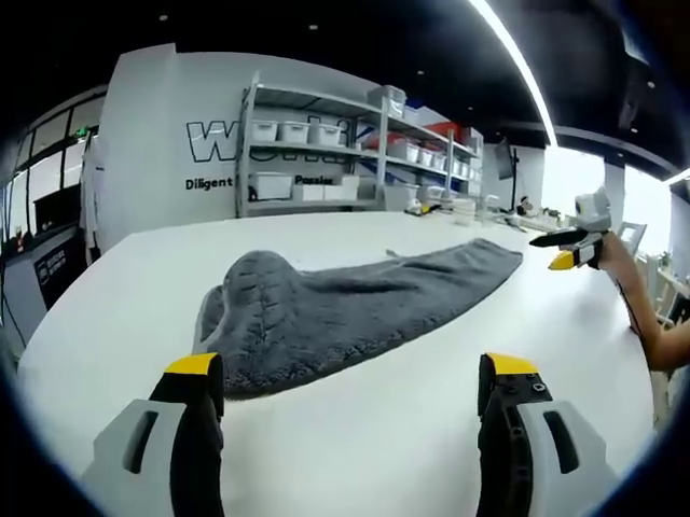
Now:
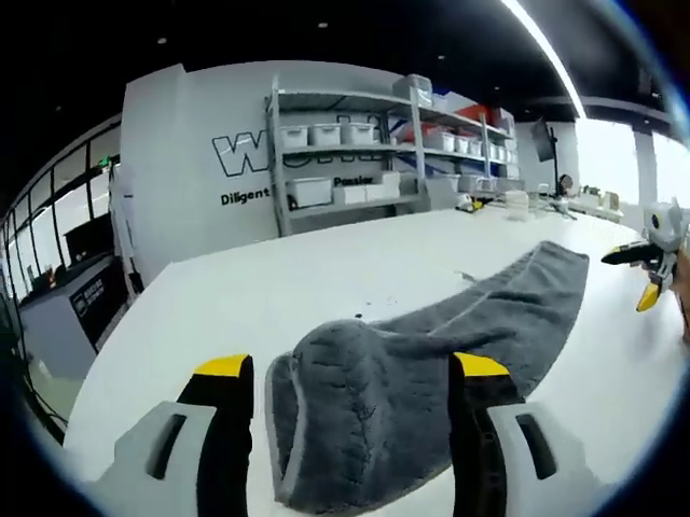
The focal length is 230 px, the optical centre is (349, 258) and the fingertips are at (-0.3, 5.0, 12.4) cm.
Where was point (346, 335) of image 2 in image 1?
[267, 257]
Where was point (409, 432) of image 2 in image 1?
[307, 337]
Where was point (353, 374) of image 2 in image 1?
[264, 279]
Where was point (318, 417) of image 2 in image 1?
[234, 311]
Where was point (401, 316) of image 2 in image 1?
[322, 270]
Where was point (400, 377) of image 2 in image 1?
[307, 300]
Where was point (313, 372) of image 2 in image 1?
[238, 280]
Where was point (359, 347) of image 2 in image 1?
[275, 264]
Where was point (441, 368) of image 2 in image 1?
[344, 300]
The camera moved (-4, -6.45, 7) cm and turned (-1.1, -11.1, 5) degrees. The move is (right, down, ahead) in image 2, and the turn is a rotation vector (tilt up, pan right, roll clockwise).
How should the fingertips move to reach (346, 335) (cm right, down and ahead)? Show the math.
Match in image 1: (267, 257)
Lens distortion: small
Without the rotation = (267, 257) rotated by (1.1, 11.1, -5) degrees = (315, 258)
Parallax in y = 258 - 335 = -77 px
Pixels from centre = 258 - 258 = 0 px
Depth = (focal length · move down - pixels from centre · move ahead) / parallax = (230 · (-6.45) - 0 · 7) / (-77) = (-1483.5 - 0) / (-77) = -1483.5 / (-77) = 19.3 cm
Right of the camera ≈ -0.3 cm
Down from the camera ≈ 6.8 cm
From the fingertips = (right, down, depth) - fingertips = (-0.3, 6.8, 19.3) - (-0.3, 5.0, 12.4) = (0.0, 1.8, 6.9) cm
Would the fingertips close on that exact spot? no
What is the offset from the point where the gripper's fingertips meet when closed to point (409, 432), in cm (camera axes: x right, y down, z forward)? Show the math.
Match in image 1: (307, 337)
Lens distortion: too large to triangulate
Depth ≈ 13.0 cm
Right of the camera ≈ 4.4 cm
Down from the camera ≈ 13.0 cm
From the fingertips = (right, down, depth) - fingertips = (4.4, 13.0, 13.0) - (-0.3, 5.0, 12.4) = (4.7, 8.0, 0.6) cm
Would the fingertips close on that exact spot? no
